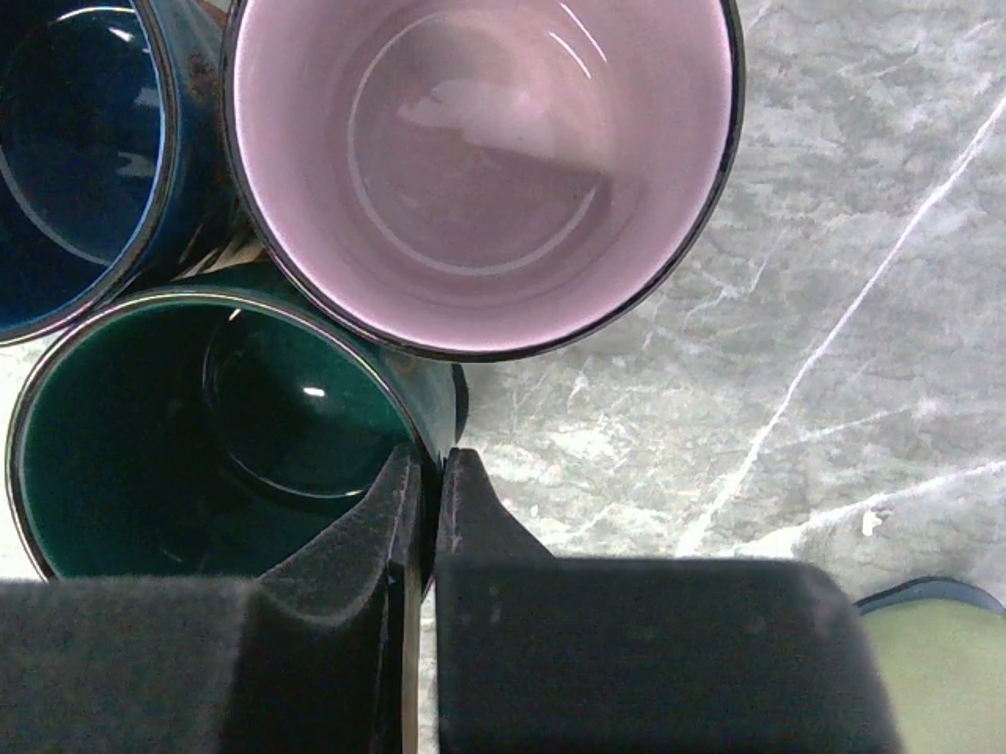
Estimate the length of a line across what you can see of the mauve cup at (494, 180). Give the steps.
Physical span ≈ 8.4 cm
Edges: (239, 180), (725, 180)
Span in the image = 725 - 239 = 486 px
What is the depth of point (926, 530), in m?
0.232
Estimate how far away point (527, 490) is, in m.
0.230
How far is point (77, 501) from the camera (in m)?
0.151
